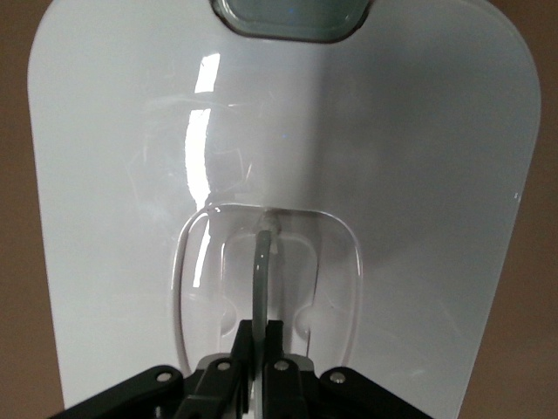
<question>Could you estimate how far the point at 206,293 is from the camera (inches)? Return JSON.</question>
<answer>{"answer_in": 7.1}</answer>
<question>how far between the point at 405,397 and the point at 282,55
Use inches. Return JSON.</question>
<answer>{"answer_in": 7.9}</answer>
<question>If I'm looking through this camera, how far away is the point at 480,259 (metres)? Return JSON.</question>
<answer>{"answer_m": 0.172}</answer>
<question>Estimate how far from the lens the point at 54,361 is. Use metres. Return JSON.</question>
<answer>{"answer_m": 0.192}</answer>
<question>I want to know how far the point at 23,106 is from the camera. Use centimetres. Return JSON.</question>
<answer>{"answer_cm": 15.1}</answer>
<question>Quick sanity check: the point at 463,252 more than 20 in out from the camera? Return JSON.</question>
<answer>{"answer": false}</answer>
